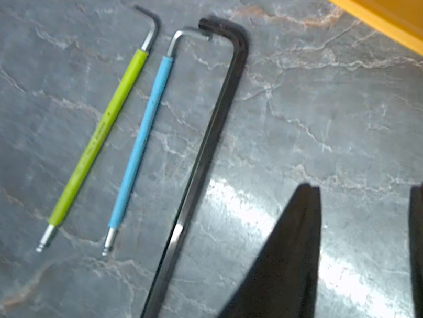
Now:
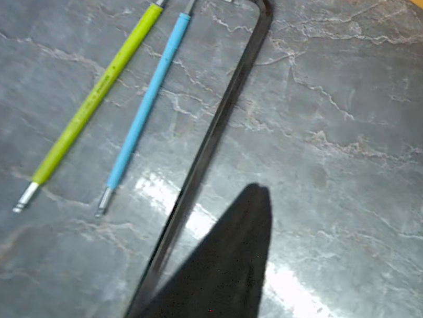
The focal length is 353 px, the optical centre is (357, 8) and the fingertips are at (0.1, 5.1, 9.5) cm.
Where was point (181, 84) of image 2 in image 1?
[169, 125]
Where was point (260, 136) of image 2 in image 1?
[243, 172]
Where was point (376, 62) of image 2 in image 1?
[352, 89]
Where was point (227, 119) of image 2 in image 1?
[211, 157]
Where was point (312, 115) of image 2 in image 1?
[290, 149]
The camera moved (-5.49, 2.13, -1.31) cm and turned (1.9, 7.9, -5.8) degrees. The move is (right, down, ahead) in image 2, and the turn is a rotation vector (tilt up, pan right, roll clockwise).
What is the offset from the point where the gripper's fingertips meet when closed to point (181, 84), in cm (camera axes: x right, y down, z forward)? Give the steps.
Same point in image 1: (169, 125)
Lens distortion: small
Corrected for the turn = (169, 125) rotated by (-1.9, -7.9, 5.8) degrees = (85, 125)
Disparity in x = 85 − 181 = -96 px
Pixels from centre = 85 − 357 = -272 px
Depth = (focal length × move right − pixels from centre × move ahead) ÷ disparity = (353 × (-5.49) − (-272) × (-1.31)) ÷ (-96) = (-1937.97 − 356.32) ÷ (-96) = -2294.29 ÷ (-96) = 23.9 cm
Right of the camera ≈ -11.9 cm
Down from the camera ≈ 4.8 cm
Offset = (right, down, depth) − fingertips = (-11.9, 4.8, 23.9) − (0.1, 5.1, 9.5) = (-12.0, -0.3, 14.4) cm
Between the fingers? no
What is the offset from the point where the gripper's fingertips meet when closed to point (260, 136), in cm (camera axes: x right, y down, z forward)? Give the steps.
Same point in image 1: (243, 172)
Lens distortion: small
Corrected for the turn = (243, 172) rotated by (-1.9, -7.9, 5.8) degrees = (166, 181)
Disparity in x = 166 − 260 = -94 px
Pixels from centre = 166 − 357 = -191 px
Depth = (focal length × move right − pixels from centre × move ahead) ÷ disparity = (353 × (-5.49) − (-191) × (-1.31)) ÷ (-94) = (-1937.97 − 250.21) ÷ (-94) = -2188.18 ÷ (-94) = 23.3 cm
Right of the camera ≈ -6.4 cm
Down from the camera ≈ 7.9 cm
Offset = (right, down, depth) − fingertips = (-6.4, 7.9, 23.3) − (0.1, 5.1, 9.5) = (-6.5, 2.8, 13.8) cm
Between the fingers? no
